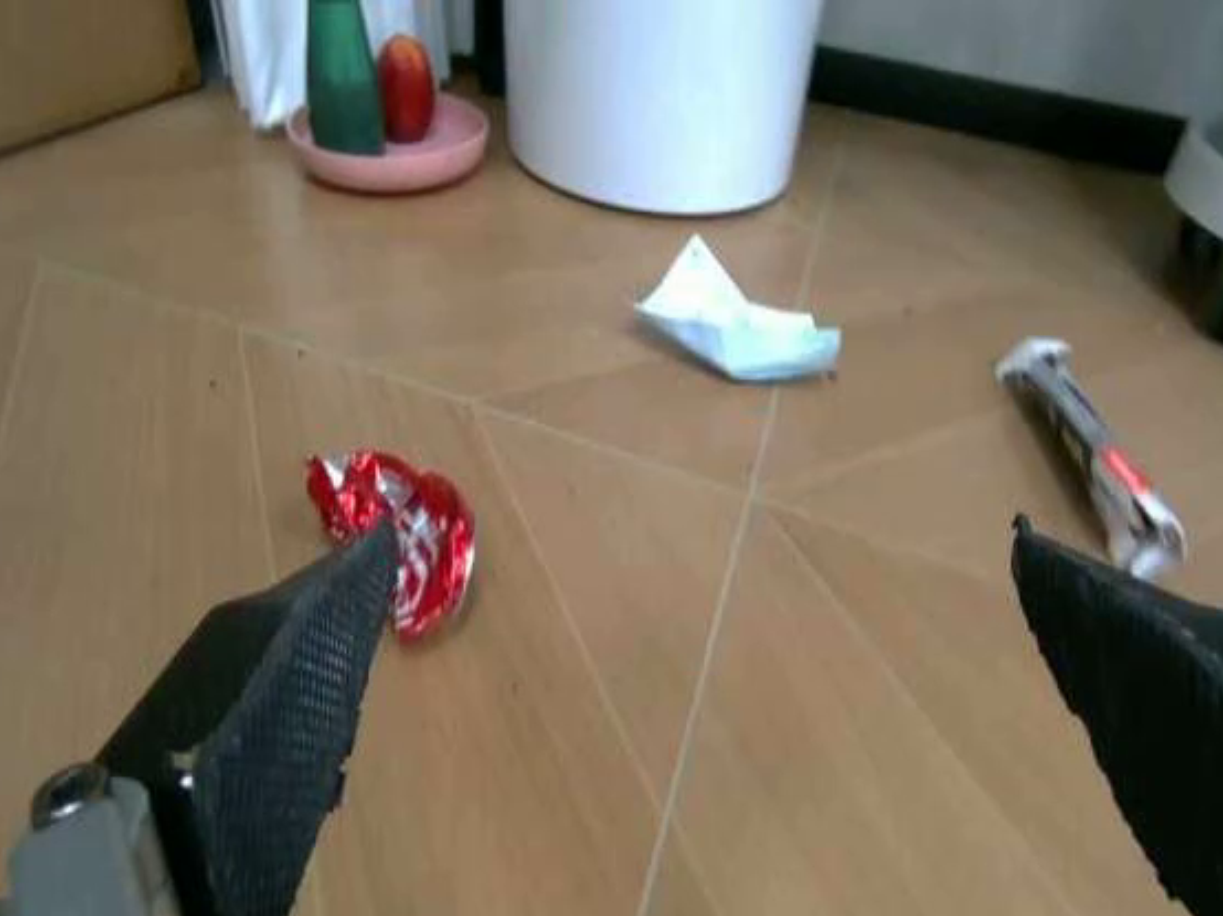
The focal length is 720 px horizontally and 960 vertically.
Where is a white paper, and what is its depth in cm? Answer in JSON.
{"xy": [753, 343], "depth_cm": 57.2}
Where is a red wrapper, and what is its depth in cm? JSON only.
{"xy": [360, 486], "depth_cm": 39.4}
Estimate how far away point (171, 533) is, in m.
0.417
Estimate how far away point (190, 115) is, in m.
0.854
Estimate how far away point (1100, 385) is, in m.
0.622
